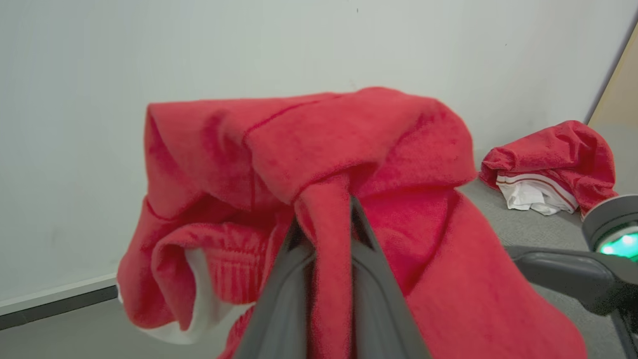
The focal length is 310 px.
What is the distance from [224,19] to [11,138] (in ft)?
1.17

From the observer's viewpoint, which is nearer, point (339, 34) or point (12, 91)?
point (12, 91)

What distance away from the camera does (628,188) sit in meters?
0.54

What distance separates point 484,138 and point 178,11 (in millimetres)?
1012

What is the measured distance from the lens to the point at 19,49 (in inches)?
14.95

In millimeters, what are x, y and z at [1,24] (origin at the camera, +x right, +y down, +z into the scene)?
(-403, -195, 358)

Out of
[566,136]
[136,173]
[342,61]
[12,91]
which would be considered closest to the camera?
[12,91]

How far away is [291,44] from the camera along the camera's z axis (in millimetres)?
567

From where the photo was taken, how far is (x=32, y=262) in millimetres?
526

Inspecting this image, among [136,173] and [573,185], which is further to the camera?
[136,173]

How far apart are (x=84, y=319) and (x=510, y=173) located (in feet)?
2.67

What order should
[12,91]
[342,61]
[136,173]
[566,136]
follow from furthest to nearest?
[342,61], [136,173], [566,136], [12,91]

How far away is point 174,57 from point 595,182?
65.7 cm

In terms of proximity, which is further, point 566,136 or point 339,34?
point 339,34

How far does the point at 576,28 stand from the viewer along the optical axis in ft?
3.40

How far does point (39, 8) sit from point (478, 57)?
948 millimetres

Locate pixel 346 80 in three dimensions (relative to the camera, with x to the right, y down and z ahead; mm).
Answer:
(59, -218, 670)

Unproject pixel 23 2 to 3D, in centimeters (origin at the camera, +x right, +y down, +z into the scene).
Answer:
(-37.6, -22.4, 35.8)

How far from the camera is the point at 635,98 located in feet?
3.77

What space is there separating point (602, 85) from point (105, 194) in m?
1.97

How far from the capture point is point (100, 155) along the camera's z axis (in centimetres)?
49.8

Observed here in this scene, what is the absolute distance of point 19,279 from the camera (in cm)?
52.9

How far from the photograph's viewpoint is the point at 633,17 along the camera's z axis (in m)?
1.20
